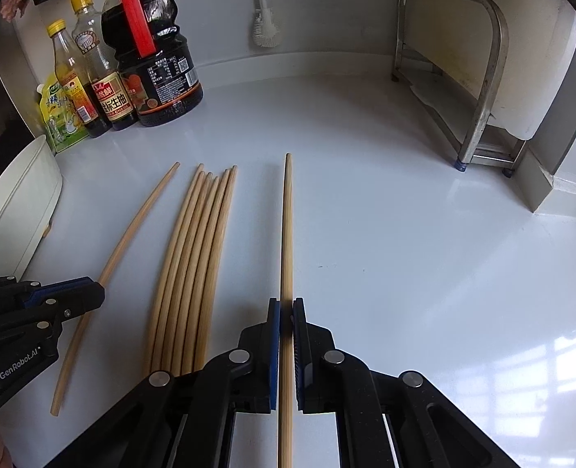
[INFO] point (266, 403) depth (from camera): 6.3 cm
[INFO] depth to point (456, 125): 19.6 cm
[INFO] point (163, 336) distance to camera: 13.1 cm
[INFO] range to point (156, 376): 6.2 cm
